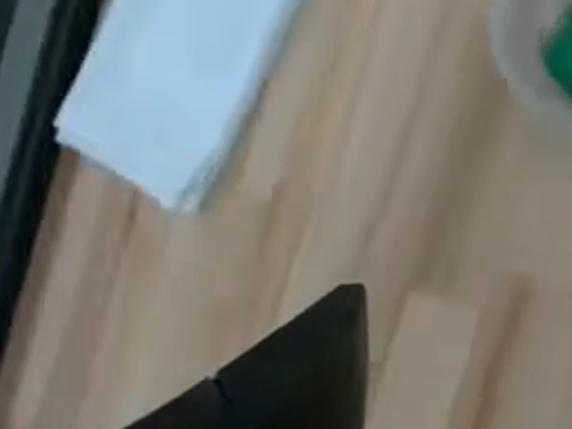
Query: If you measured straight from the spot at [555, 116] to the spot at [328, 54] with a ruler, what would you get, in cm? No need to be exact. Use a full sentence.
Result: The distance of the spot at [555, 116] from the spot at [328, 54] is about 13 centimeters.
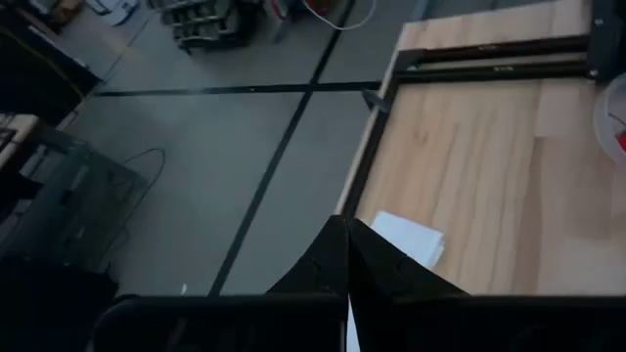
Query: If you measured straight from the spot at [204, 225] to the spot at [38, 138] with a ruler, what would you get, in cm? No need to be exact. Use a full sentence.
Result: The distance of the spot at [204, 225] from the spot at [38, 138] is about 116 centimeters.
